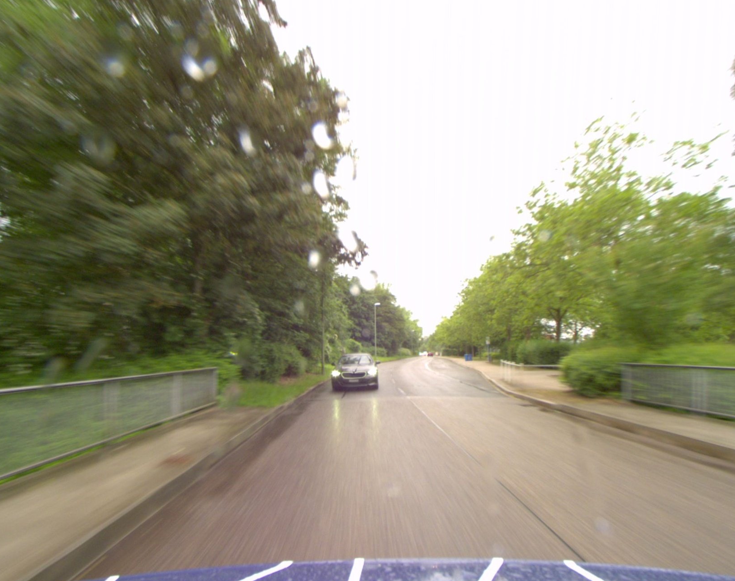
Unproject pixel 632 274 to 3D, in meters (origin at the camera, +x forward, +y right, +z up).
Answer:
(10.55, 6.58, 0.35)

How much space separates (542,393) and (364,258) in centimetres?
916

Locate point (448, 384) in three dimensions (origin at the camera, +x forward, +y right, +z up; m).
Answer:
(22.42, 4.49, -5.25)

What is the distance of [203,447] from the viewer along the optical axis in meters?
6.15

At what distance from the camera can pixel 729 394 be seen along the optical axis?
26.0 feet

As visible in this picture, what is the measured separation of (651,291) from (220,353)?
1100 centimetres

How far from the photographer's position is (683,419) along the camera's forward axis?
8266 millimetres

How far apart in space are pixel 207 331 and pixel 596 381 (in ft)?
36.7

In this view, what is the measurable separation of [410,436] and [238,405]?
478 centimetres

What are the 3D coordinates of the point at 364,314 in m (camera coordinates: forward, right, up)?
(75.54, -0.81, -4.59)

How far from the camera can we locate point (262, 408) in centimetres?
998

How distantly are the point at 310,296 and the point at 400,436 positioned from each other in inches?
583

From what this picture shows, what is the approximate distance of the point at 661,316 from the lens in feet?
33.6

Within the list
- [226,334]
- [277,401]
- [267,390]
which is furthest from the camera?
[267,390]

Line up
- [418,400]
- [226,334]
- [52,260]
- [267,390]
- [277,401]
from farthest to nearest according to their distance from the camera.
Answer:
1. [418,400]
2. [267,390]
3. [226,334]
4. [277,401]
5. [52,260]

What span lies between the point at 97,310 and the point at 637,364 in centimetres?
1227

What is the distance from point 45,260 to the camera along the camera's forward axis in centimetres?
794

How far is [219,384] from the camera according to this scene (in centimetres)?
1084

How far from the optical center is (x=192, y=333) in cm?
1142

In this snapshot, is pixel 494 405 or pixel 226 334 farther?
pixel 494 405

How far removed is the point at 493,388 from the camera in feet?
65.1

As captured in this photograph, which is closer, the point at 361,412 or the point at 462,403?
the point at 361,412

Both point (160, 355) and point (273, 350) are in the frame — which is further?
point (273, 350)
